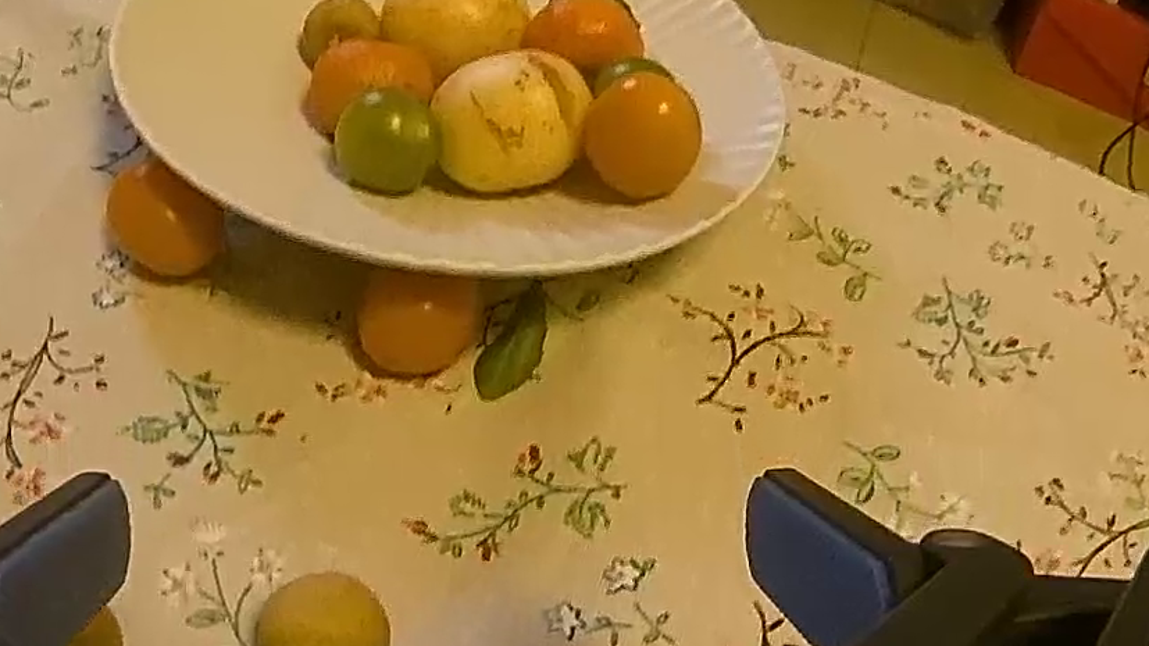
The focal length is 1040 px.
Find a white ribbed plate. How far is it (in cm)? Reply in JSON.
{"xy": [203, 54], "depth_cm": 31.7}
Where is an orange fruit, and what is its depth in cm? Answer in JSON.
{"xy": [642, 131], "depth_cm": 27.3}
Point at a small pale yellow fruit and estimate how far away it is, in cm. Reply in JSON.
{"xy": [318, 632], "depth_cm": 19.6}
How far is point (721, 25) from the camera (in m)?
0.340
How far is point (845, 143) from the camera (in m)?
0.353
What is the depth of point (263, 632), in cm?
20.1
